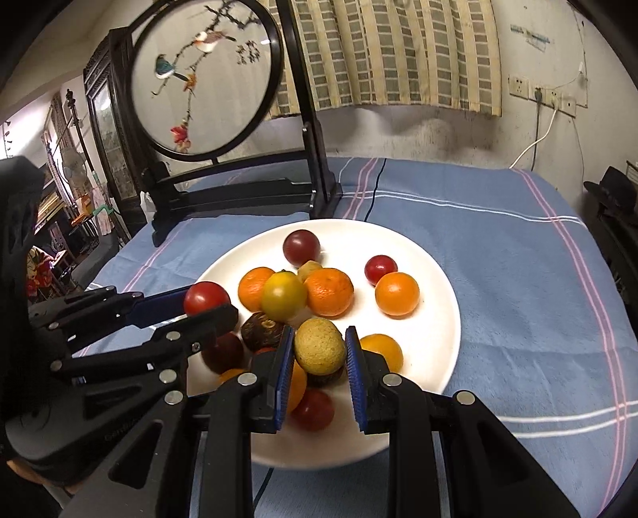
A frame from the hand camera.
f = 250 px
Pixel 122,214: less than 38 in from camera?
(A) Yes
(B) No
B
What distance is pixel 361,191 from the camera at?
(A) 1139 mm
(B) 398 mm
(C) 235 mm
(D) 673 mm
B
